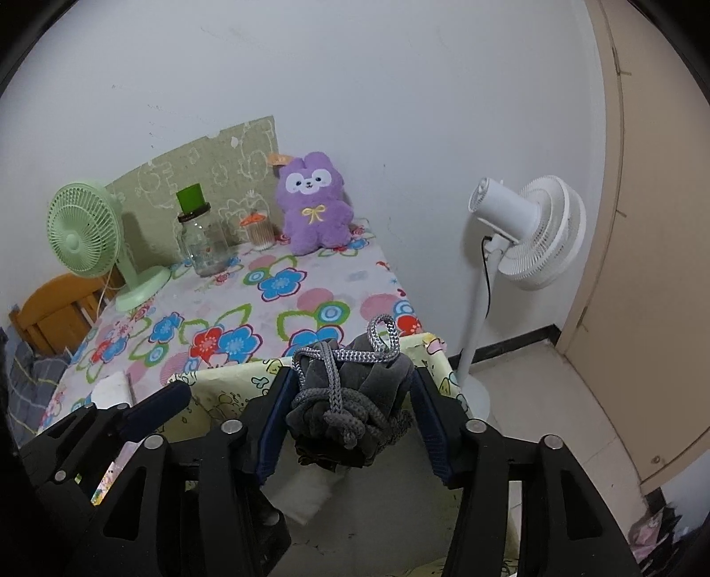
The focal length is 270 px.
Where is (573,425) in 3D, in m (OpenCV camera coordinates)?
(0.893, 0.489, 0.753)

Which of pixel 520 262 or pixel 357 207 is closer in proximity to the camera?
pixel 520 262

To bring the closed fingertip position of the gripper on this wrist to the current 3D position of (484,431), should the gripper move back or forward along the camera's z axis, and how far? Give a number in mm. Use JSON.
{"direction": "back", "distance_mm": 59}

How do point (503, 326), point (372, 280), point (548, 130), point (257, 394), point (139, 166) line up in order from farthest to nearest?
point (503, 326)
point (548, 130)
point (139, 166)
point (372, 280)
point (257, 394)

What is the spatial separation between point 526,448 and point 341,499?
159 mm

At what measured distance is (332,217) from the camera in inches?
19.44

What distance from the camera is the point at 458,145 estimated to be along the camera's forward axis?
0.56 metres

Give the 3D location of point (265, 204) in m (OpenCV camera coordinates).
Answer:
(-0.205, -0.234, 0.591)

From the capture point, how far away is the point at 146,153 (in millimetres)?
441

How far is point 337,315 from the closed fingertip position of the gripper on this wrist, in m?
0.23

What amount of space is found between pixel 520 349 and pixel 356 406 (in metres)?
1.31

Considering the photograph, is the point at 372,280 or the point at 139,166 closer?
the point at 372,280

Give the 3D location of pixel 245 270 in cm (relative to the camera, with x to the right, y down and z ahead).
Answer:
(-21.2, -6.8, 50.8)

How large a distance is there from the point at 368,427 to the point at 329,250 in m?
0.46

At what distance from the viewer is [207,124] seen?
0.45 metres

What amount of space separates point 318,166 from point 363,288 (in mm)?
298

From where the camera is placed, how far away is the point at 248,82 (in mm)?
412

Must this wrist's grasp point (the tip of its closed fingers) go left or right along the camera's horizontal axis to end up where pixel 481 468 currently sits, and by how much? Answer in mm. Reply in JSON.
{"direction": "right", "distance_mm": 32}

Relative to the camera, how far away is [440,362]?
15.5 centimetres

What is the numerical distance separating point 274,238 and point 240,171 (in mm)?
182

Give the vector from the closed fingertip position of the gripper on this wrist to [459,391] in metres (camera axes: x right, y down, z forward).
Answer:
(0.057, 0.011, 0.007)

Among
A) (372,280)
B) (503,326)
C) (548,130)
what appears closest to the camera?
(372,280)

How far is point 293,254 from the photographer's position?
515 millimetres

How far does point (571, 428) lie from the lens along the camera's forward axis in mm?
746

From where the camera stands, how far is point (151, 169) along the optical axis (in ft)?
1.54

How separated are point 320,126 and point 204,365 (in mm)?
521

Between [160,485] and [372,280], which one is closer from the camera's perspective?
[160,485]
